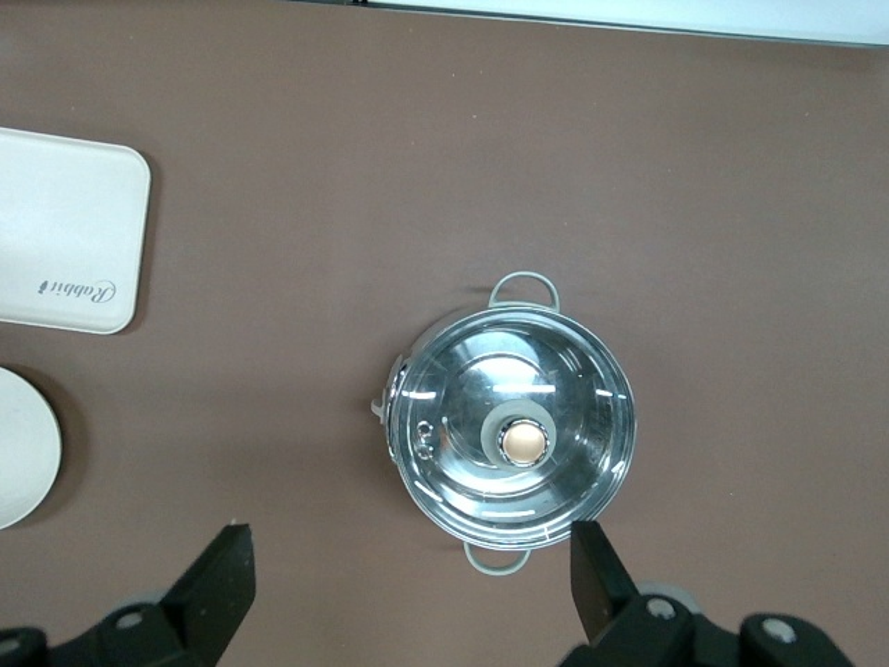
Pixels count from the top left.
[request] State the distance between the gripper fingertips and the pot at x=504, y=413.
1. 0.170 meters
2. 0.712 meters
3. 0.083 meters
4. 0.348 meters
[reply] 4
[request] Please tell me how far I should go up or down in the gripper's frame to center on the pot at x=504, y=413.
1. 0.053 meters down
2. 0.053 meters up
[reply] 1
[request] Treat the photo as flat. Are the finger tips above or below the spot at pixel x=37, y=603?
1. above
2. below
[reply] 1
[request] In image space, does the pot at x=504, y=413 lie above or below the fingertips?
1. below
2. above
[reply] 2
